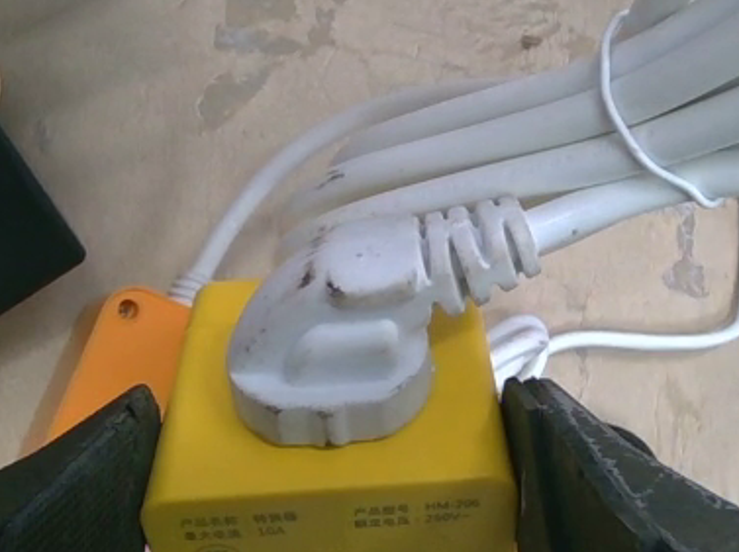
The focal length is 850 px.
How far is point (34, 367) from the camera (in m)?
0.249
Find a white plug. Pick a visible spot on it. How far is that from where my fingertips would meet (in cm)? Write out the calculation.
Where the fingertips would meet: pixel (347, 392), depth ≈ 14.8 cm
White plug: pixel (330, 353), depth ≈ 11.7 cm
Ahead = object depth - fingertip depth = 11.7 - 14.8 = -3.1 cm
Right of the fingertips ≈ -0.1 cm
Down from the fingertips ≈ -1.0 cm
Distance = √(ahead² + right² + down²) = √((-3.1)² + (-0.1)² + (-1.0)²) = 3.3 cm
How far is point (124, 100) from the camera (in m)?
0.272
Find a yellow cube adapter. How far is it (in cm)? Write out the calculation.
Position in the image: (330, 551)
Edge pixels: (150, 491), (516, 499)
Apparent size = √((516 - 150)² + (499 - 491)²) = 366 px
Actual size ≈ 5.3 cm
Distance = focal length · actual size / apparent size = 850 · 5.3 / 366 = 12.3 cm
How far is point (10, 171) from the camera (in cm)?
20.2
